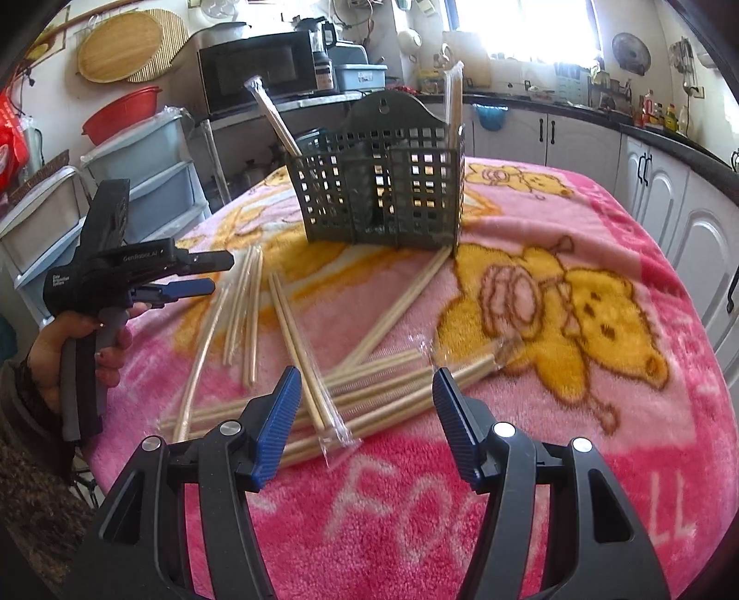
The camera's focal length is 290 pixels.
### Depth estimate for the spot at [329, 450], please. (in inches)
5.4in

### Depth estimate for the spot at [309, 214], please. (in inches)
11.9in

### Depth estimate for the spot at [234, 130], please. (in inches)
40.3in

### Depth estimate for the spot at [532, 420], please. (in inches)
5.1in

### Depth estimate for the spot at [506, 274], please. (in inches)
9.2in

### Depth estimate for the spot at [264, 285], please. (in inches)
10.7in

